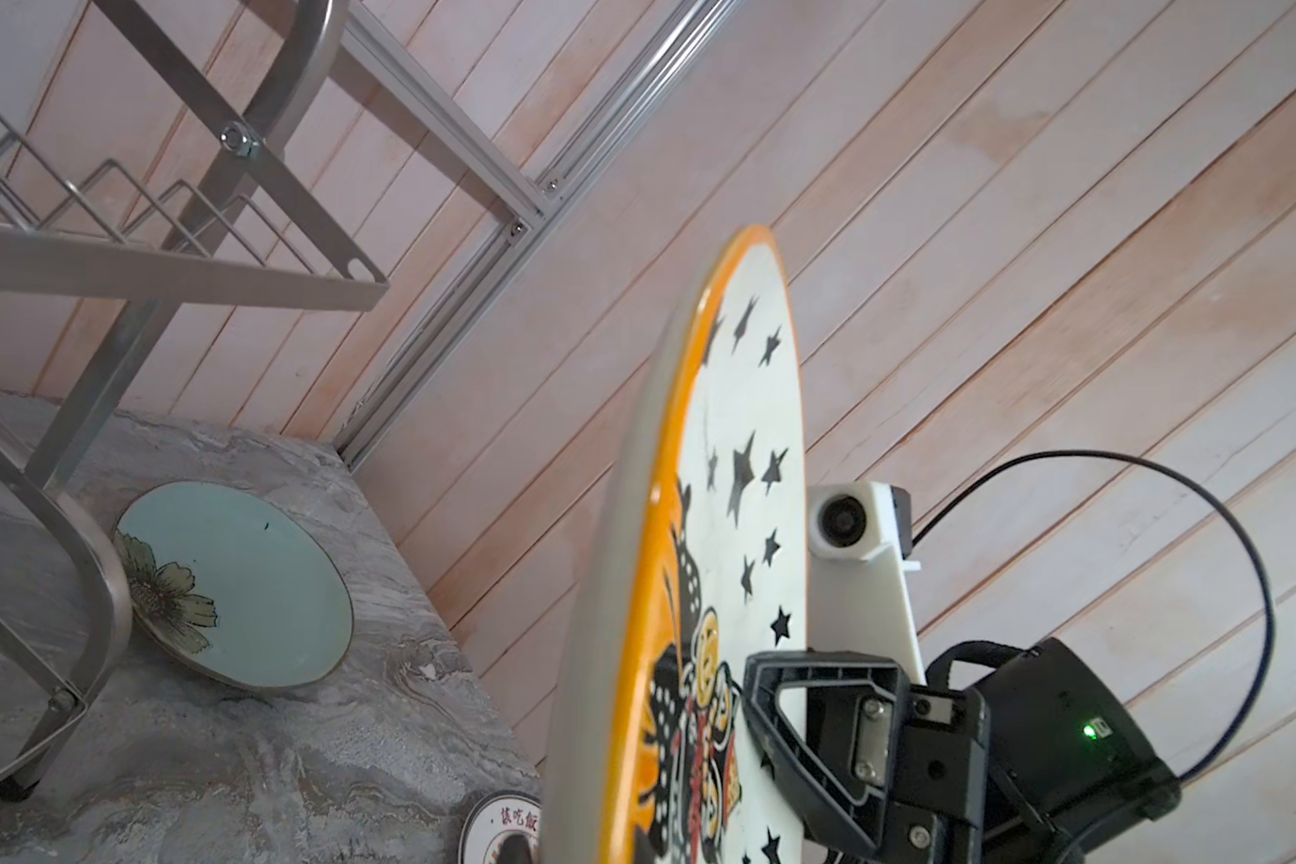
Q: Any idea how wide the pale blue plate is?
A: 0.193 meters.
Q: distance from camera to the pale blue plate?
A: 0.517 meters.
